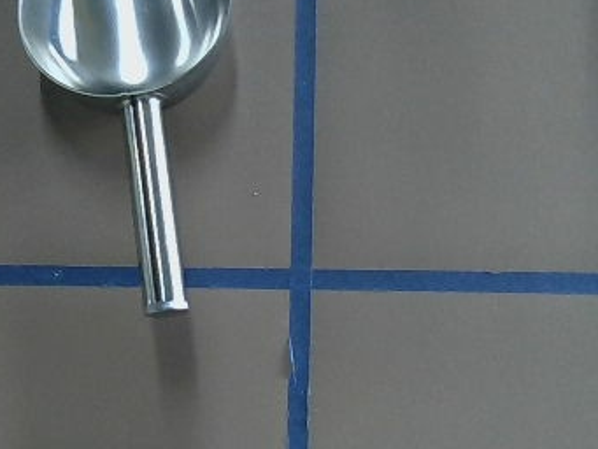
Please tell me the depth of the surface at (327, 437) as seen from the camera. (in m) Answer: 0.379
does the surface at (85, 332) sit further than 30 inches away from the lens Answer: no
